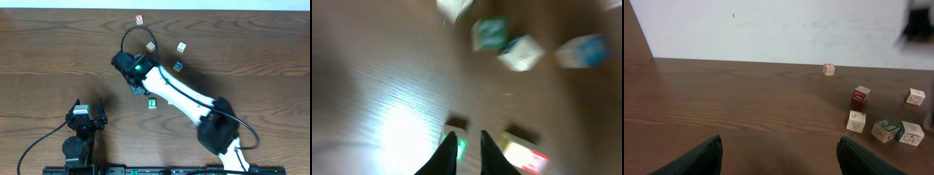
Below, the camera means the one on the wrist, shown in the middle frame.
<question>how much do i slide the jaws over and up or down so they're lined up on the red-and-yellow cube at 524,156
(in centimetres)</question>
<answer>right: 7.3 cm and down: 8.7 cm</answer>
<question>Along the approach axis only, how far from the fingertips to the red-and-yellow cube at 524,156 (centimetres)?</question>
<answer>6.8 cm</answer>
